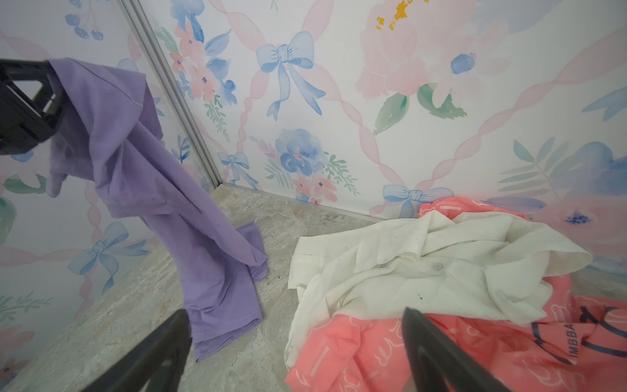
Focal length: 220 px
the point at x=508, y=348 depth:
10 in
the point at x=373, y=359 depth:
12 in
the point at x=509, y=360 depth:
10 in
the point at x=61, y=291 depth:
21 in
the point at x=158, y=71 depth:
25 in
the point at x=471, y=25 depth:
12 in
